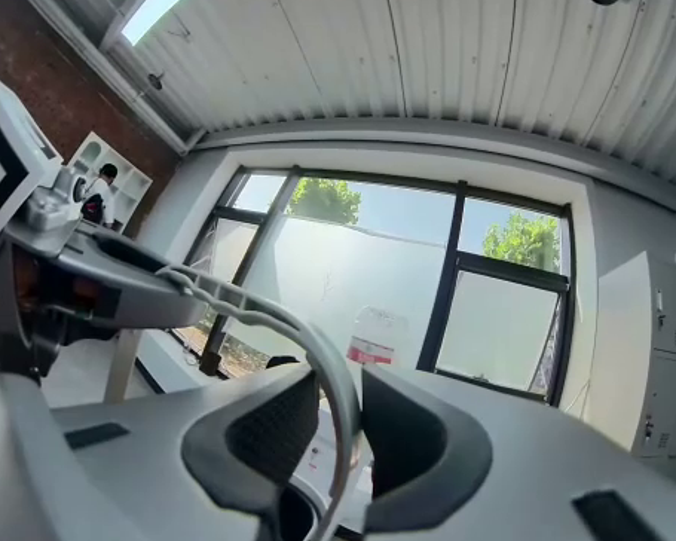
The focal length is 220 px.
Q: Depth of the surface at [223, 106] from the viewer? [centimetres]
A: 203
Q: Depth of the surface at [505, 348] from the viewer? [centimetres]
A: 121
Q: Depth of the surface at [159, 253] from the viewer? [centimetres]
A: 217
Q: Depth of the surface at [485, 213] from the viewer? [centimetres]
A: 154
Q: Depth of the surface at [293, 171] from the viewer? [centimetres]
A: 227
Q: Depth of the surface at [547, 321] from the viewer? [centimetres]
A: 116
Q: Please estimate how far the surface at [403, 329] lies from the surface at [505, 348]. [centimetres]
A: 88
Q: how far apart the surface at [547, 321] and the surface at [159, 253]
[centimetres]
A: 363
